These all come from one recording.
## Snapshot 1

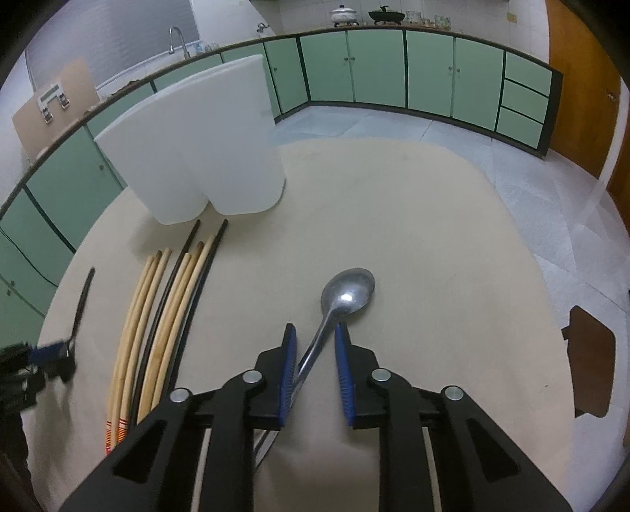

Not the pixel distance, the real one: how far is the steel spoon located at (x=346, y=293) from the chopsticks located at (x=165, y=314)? About 12 cm apart.
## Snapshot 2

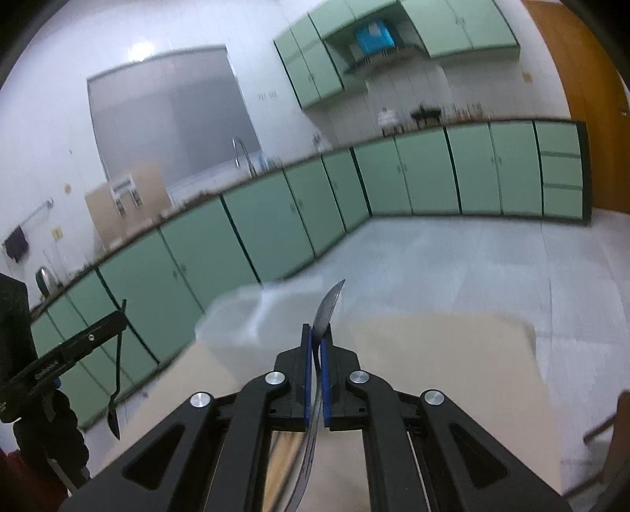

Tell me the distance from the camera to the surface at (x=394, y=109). I'd say 202 cm.
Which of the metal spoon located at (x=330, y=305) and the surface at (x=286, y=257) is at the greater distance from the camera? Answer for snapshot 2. The surface at (x=286, y=257), it's more distant.
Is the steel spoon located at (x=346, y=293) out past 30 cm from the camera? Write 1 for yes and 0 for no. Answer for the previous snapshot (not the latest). 0
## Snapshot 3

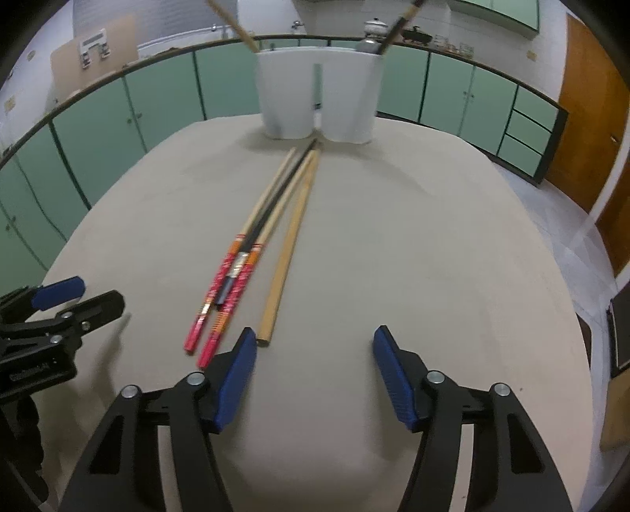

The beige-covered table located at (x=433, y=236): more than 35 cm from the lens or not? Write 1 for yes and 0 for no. 0
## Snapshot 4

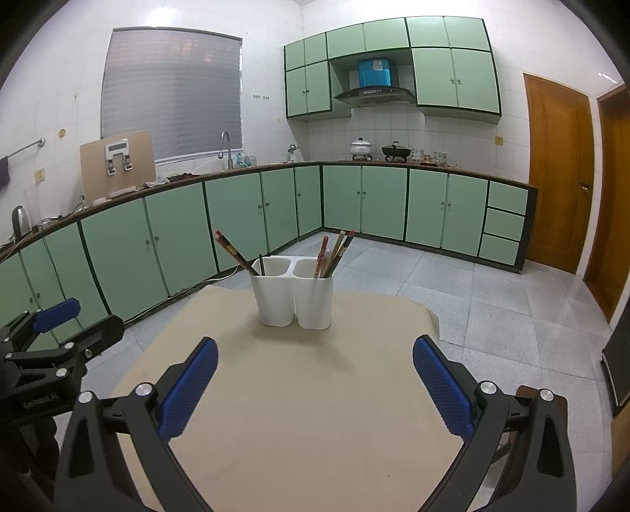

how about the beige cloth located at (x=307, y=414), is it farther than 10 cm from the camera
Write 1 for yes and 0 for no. 1
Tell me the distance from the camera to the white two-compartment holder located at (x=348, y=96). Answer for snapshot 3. 22 cm or so.
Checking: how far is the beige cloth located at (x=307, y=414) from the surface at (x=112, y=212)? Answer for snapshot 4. Roughly 141 cm in a straight line.
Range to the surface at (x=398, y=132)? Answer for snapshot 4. It's about 226 cm away.
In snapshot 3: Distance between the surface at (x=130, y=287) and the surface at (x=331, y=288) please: approx 15 cm
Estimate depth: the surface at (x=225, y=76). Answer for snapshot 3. The surface at (x=225, y=76) sits about 108 cm away.
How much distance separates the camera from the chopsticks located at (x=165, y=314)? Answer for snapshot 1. 15 cm from the camera.
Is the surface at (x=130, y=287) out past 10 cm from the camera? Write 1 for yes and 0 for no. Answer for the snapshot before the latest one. 1
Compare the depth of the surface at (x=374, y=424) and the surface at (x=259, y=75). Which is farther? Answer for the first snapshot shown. The surface at (x=259, y=75) is further away.
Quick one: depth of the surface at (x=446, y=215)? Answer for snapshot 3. Roughly 19 cm.
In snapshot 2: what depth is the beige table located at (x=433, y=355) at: Maybe 24 cm.
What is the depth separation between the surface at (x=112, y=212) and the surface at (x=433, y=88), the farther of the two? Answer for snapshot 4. The surface at (x=433, y=88) is 51 cm farther back.
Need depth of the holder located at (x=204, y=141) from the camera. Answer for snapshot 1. That's 13 cm.
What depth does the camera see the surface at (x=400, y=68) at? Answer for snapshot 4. I'd estimate 186 cm.
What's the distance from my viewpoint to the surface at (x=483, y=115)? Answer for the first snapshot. It's 117 cm away.
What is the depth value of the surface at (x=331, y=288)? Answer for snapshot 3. I'd say 14 cm.
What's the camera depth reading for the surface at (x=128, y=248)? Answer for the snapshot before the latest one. 17 cm from the camera.
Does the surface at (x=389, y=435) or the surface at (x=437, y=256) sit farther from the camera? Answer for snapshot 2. The surface at (x=437, y=256), by depth.
